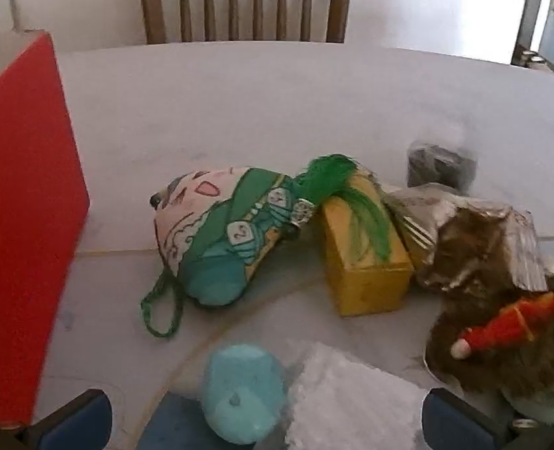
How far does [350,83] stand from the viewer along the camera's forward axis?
1.313 feet

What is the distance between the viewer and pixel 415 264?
0.198 m

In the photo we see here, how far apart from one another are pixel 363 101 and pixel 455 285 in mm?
206

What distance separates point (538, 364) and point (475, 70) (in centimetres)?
37.7

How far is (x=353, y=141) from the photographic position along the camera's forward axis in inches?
13.00

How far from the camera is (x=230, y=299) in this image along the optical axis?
19.9cm

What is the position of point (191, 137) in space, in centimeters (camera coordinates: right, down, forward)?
(-5.8, -6.0, 32.7)

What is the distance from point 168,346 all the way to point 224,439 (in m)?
0.050

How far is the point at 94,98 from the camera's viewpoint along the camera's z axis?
374 mm

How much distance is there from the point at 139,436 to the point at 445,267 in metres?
0.150

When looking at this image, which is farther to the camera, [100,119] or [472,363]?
[100,119]

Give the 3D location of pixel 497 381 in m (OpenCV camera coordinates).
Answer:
(0.086, 0.059, 0.168)

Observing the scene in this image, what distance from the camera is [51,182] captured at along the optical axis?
208 millimetres

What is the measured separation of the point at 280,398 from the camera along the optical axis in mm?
169

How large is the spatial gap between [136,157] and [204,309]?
13.6 cm

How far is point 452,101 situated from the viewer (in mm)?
391

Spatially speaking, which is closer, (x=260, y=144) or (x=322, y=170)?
(x=322, y=170)

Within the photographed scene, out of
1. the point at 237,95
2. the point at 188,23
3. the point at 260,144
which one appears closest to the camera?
the point at 260,144

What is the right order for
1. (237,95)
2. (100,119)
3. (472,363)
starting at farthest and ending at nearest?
(237,95) > (100,119) > (472,363)

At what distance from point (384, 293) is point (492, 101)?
0.283 m

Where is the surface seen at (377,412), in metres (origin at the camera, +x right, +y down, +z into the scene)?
(0.036, 0.066, 0.163)

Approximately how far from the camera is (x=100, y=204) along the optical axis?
27.1cm

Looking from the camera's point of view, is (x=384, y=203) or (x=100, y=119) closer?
(x=384, y=203)
